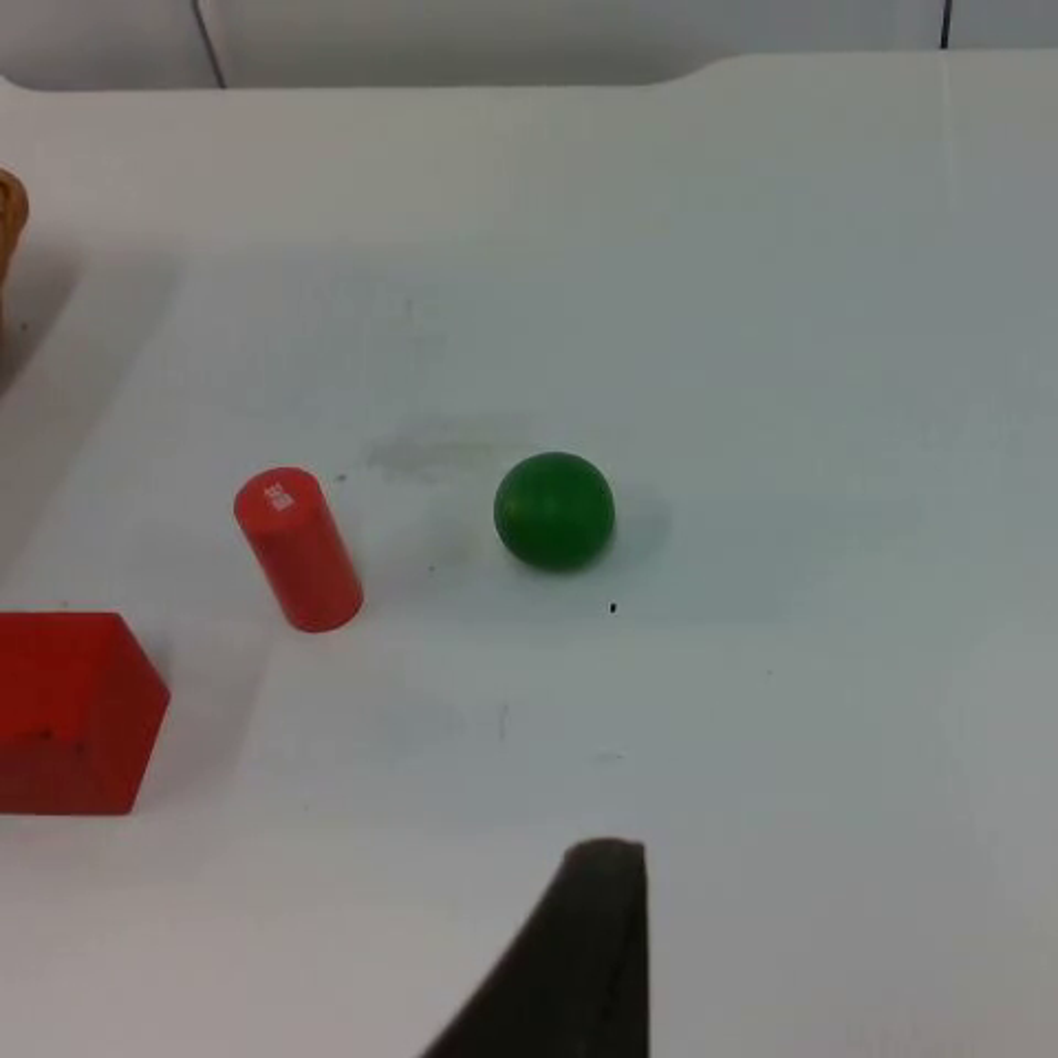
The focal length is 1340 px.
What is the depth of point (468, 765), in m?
0.447
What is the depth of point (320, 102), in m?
0.708
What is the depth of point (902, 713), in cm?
45.4
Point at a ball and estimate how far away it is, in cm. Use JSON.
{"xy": [556, 516], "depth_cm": 47.4}
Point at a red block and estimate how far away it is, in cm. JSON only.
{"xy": [84, 695], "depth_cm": 41.2}
